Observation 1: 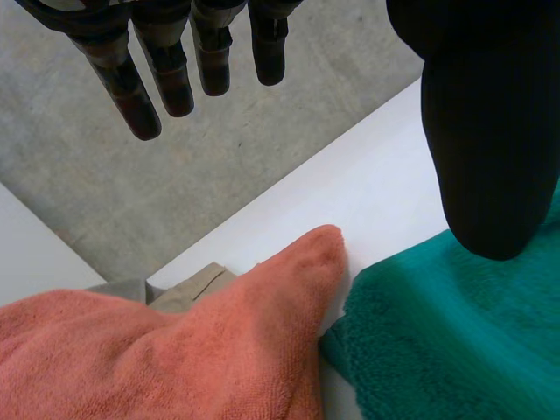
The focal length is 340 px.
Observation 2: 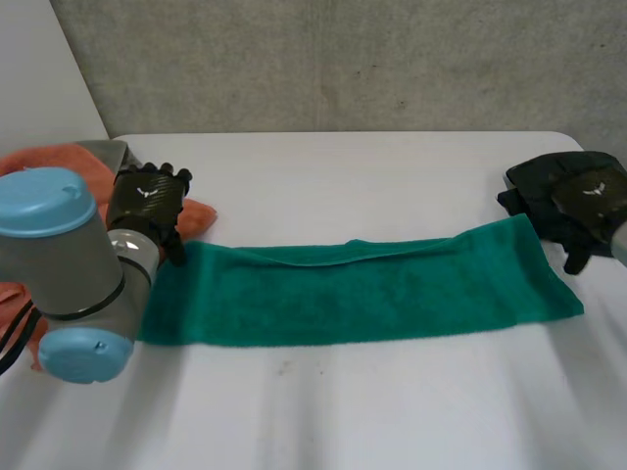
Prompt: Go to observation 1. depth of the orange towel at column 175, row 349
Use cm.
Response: 25.3

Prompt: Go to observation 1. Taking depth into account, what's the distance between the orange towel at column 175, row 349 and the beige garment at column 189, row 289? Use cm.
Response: 17.1

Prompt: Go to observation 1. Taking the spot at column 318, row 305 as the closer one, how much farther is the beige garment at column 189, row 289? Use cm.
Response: 18.0

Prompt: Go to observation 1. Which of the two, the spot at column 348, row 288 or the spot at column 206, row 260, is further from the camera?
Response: spot at column 206, row 260

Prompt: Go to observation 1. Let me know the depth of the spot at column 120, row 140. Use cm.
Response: 59.1

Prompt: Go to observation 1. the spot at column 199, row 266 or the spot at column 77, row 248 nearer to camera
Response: spot at column 199, row 266

